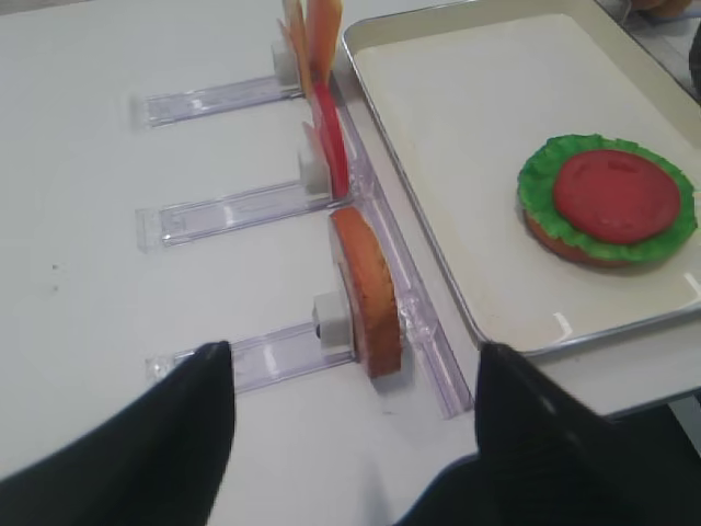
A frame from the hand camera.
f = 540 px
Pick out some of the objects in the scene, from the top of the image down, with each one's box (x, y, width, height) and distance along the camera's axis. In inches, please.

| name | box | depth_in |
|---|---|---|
| white rectangular tray | [344, 0, 357, 353] | 18.9 |
| orange toy food slice | [307, 0, 36, 83] | 16.2 |
| clear acrylic rack | [147, 79, 325, 340] | 13.4 |
| red toy tomato slice | [311, 82, 38, 117] | 14.0 |
| red toy tomato slice | [553, 150, 127, 94] | 14.5 |
| brown toy bun slice | [331, 207, 71, 171] | 10.5 |
| brown toy bun slice | [525, 213, 106, 55] | 14.3 |

